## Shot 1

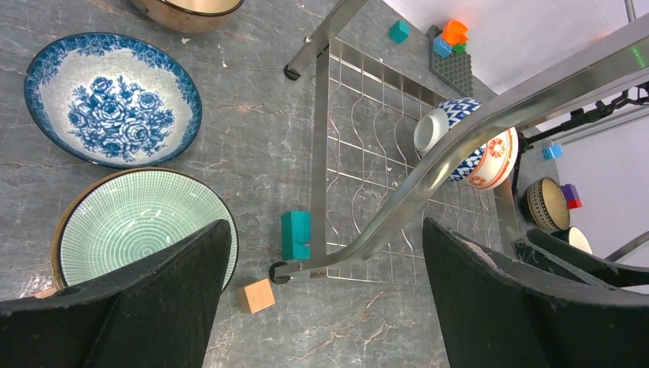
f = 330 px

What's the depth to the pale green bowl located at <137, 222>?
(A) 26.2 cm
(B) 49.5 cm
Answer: A
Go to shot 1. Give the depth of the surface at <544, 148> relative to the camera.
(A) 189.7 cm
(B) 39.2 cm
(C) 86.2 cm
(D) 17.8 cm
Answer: C
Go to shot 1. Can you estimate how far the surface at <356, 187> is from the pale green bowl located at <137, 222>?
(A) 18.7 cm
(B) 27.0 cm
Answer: B
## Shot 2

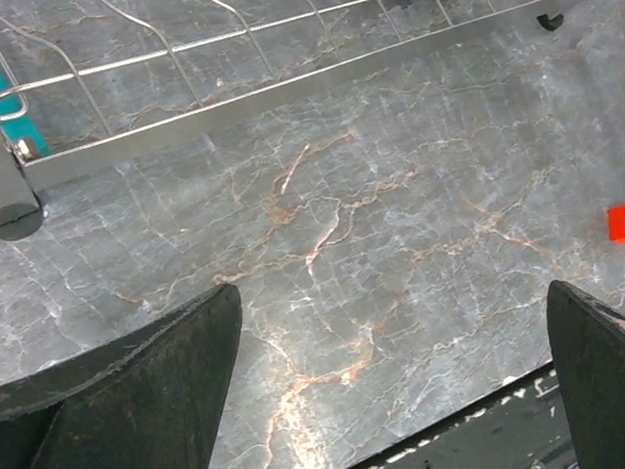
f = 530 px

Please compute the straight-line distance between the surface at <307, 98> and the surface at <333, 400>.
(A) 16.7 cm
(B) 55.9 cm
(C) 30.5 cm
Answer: A
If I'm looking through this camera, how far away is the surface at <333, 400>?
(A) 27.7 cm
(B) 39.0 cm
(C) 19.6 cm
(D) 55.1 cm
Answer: A
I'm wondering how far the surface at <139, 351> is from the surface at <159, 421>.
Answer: 1.4 cm.
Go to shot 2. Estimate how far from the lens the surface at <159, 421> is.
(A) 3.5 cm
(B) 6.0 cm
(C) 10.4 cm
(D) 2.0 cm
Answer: C
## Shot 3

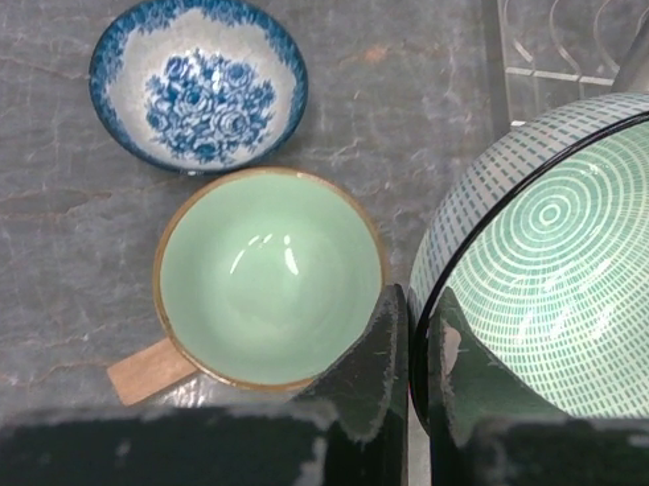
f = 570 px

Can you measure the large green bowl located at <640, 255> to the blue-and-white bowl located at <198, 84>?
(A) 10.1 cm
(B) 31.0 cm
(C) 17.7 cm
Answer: B
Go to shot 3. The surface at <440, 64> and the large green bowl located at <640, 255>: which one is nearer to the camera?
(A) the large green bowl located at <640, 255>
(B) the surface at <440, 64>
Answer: A
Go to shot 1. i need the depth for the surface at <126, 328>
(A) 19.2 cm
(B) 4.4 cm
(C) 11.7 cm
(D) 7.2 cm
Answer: D
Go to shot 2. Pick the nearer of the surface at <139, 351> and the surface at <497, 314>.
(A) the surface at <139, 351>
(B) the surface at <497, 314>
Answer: A
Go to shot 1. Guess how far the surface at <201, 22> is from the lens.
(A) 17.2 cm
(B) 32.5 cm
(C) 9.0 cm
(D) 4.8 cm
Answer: B
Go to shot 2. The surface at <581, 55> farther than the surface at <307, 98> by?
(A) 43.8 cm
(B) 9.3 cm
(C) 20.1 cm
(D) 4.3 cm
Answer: B
